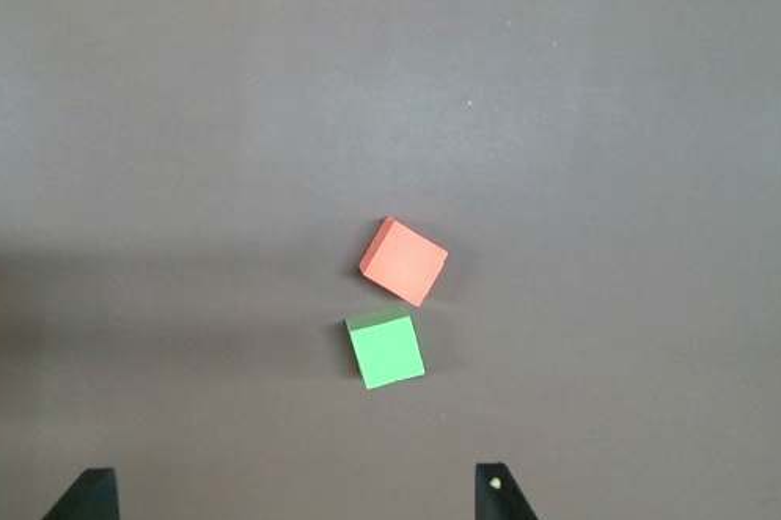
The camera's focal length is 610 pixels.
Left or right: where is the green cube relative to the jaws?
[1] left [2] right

[2]

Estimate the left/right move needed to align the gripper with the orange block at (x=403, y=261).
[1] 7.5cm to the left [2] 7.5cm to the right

[2]

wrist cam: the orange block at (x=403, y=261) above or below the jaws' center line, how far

0.4cm up

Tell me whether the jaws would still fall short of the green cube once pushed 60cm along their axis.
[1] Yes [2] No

[2]

